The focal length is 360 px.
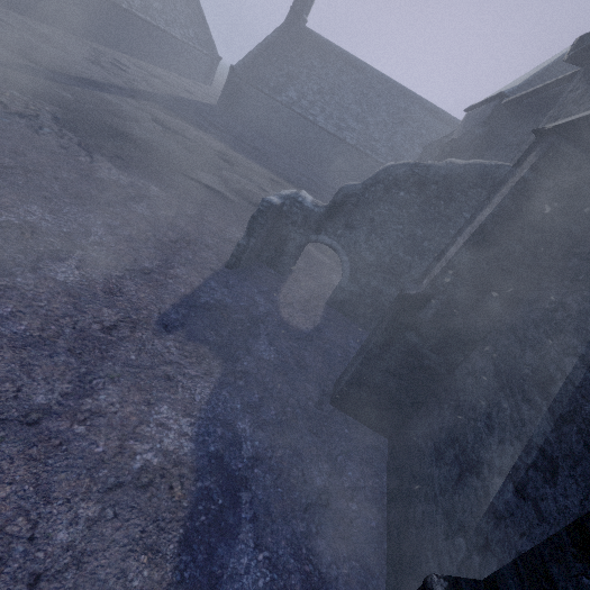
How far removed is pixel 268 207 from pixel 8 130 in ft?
20.6

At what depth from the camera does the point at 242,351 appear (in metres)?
5.99

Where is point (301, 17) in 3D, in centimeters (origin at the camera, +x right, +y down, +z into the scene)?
(64, -2457, 3194)

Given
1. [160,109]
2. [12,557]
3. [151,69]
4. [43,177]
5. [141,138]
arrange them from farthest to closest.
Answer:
[151,69]
[160,109]
[141,138]
[43,177]
[12,557]

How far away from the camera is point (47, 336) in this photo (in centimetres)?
445

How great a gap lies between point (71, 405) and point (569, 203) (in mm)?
6001

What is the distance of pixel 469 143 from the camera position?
570 inches

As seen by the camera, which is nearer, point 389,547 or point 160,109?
point 389,547

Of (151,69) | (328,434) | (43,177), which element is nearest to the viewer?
(328,434)

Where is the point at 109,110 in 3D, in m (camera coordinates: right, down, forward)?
(-6.99, -6.97, 13.78)

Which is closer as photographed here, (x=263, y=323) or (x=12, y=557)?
(x=12, y=557)

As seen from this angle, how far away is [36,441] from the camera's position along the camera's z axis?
11.3 feet

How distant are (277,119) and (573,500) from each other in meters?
32.1

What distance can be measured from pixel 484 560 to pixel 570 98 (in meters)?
8.10

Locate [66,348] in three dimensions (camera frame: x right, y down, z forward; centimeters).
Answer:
(-277, 66, 444)

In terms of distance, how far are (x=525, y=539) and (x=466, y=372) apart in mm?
2325

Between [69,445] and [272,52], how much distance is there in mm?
35366

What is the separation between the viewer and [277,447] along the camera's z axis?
472cm

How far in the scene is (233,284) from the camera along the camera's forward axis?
25.0 ft

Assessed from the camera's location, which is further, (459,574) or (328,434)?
(328,434)

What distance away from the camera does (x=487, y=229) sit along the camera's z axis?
4418 millimetres

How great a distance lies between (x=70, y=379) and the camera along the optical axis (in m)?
4.13

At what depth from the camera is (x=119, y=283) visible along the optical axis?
5899mm
